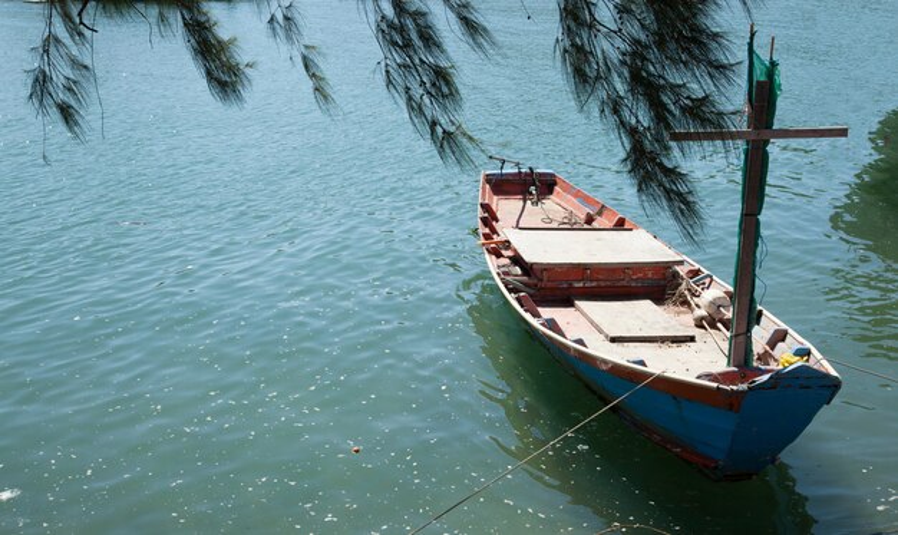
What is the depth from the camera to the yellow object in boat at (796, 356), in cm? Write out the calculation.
Edges: (778, 361), (811, 351)
Real size parallel to the image plane: about 29.0 cm
Size in the image = sqrt((811 - 778)^2 + (361 - 351)^2) = 34 px
Focal length: about 890 px
Distance from the camera = focal length * real size / size in the image = 890 * 29.0 / 34 = 759.1 cm
